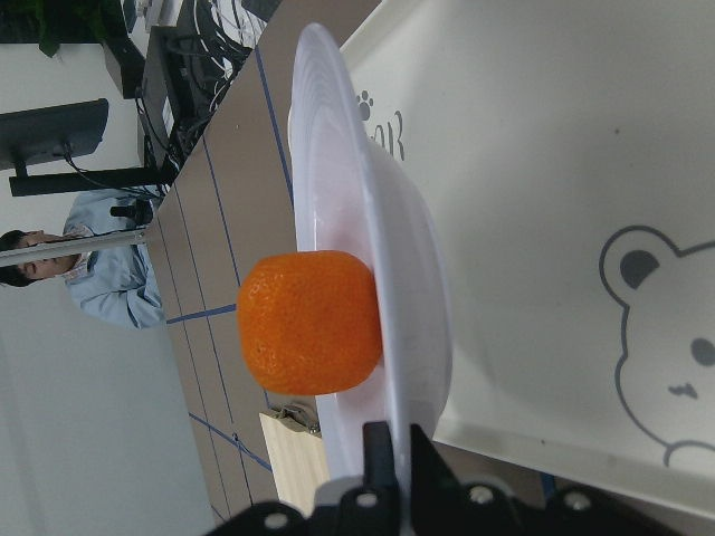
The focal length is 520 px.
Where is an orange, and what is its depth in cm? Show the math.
Location: (311, 322)
Edge pixels: (300, 251), (317, 394)
Size in pixels = sqrt((317 - 300)^2 + (394 - 251)^2) = 144 px
Actual size: about 4.6 cm
Depth = focal length * actual size / size in pixels = 520 * 4.6 / 144 = 16.6 cm
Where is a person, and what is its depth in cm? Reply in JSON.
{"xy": [67, 269], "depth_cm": 177.0}
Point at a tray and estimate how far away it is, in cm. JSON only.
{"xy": [536, 168], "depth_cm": 23.6}
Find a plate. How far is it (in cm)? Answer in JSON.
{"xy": [393, 257], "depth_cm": 13.5}
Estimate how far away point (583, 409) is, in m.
0.241
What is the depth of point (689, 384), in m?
0.196
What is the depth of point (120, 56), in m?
1.209
